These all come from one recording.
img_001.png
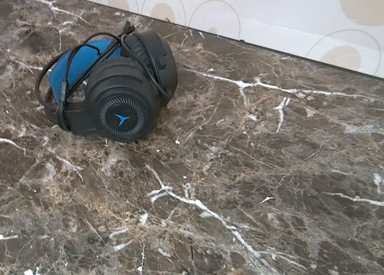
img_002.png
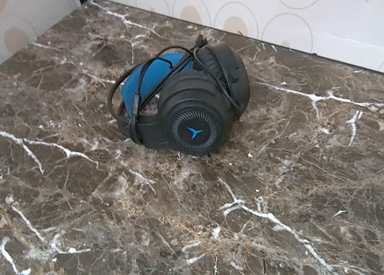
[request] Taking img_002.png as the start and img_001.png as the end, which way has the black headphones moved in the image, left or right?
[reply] left
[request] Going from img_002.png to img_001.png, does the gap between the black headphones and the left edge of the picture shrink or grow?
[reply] shrink
